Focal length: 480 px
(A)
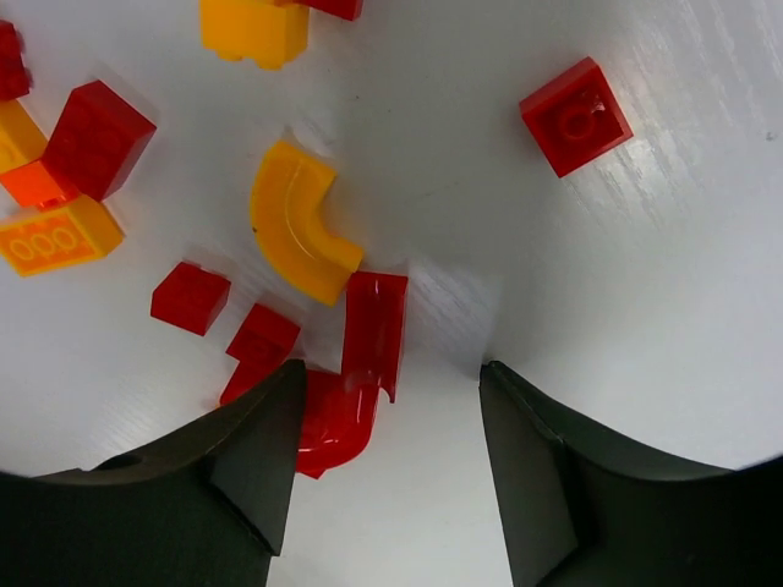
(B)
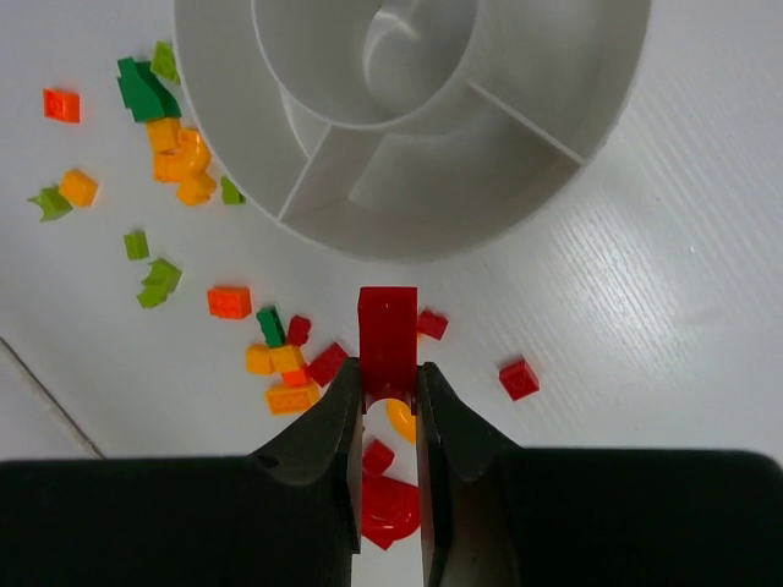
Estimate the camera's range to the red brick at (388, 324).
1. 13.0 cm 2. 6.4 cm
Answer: 1. 13.0 cm
